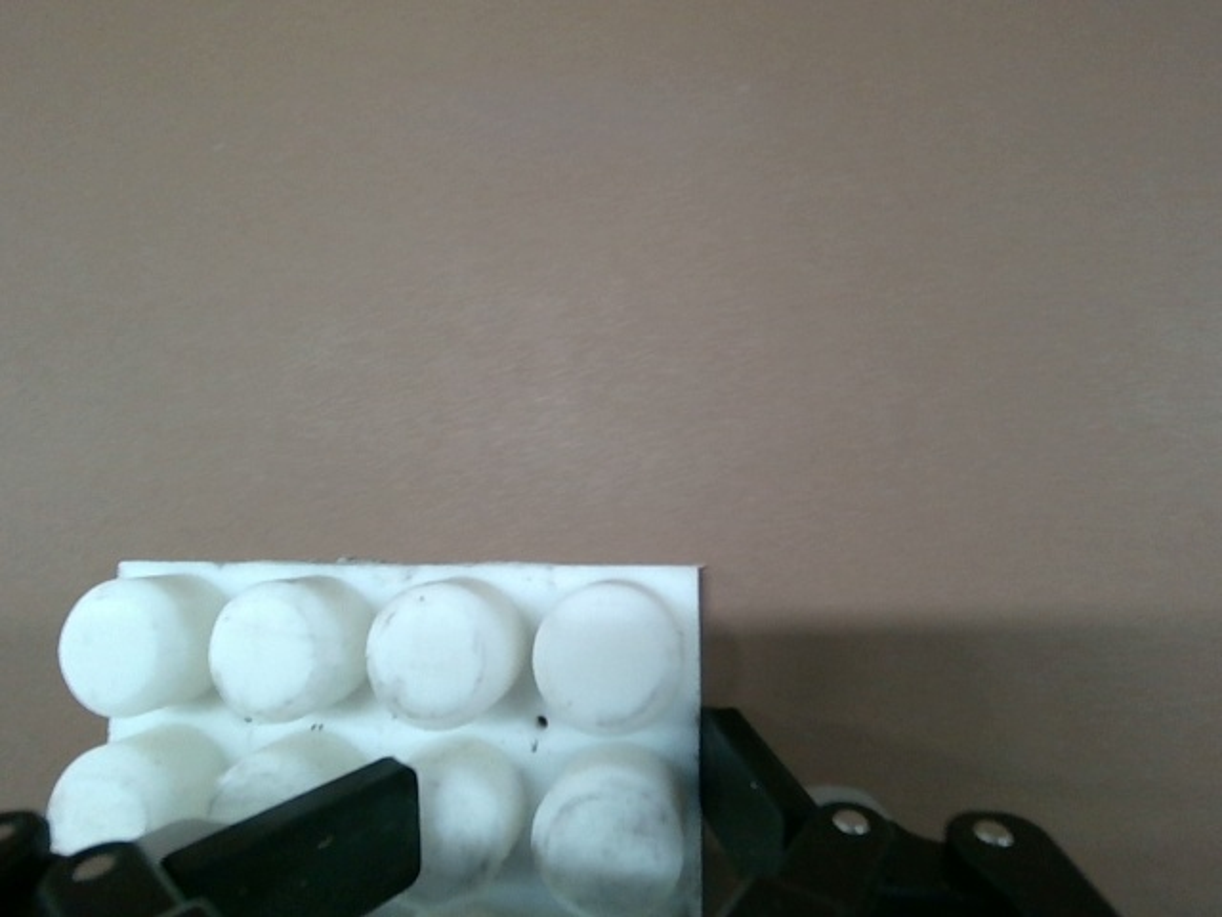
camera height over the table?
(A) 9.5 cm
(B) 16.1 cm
(B) 16.1 cm
